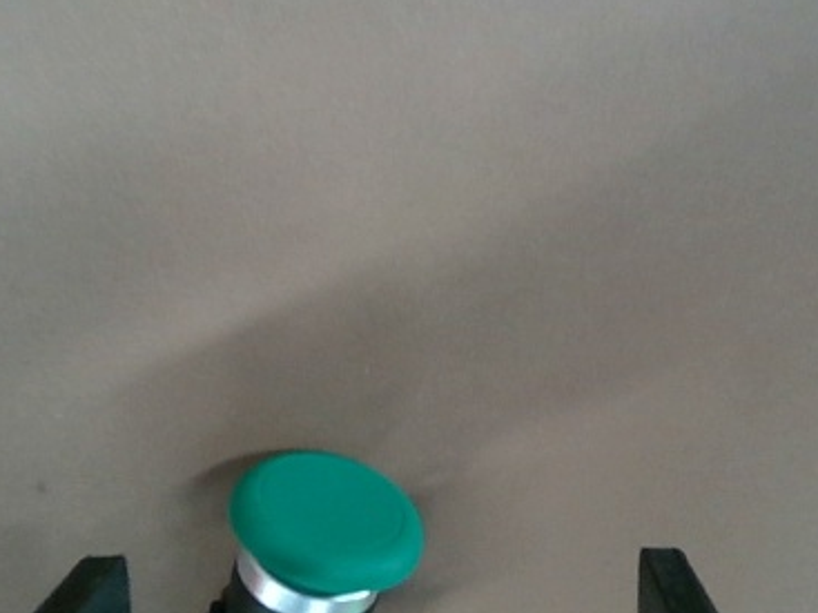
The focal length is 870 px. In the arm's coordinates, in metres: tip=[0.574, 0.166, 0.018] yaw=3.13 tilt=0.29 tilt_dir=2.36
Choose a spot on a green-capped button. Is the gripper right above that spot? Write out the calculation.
Green-capped button: at (319, 527)
Going straight down, the gripper lands at: (389, 572)
Error right in the image: about -0.012 m
Error up in the image: about 0.008 m
Image right, in the arm's axes = (cos(yaw), sin(yaw)) = (cos(3.13), sin(3.13)) = (-1.000, 0.012)
Image up, in the arm's axes = (-sin(yaw), cos(yaw)) = (-0.012, -1.000)
Move = error right * image right + error up * image up = -0.012 * (-1.000, 0.012) + 0.008 * (-0.012, -1.000) = (0.012, -0.008) m
Target = tip + move = (0.574, 0.166) + (0.012, -0.008) = (0.586, 0.158) m
Length of the move = sqrt(0.012^2 + (-0.008)^2) = 0.014 m
Lined up (within 0.02 m)? 0.014 < 0.02, so yes
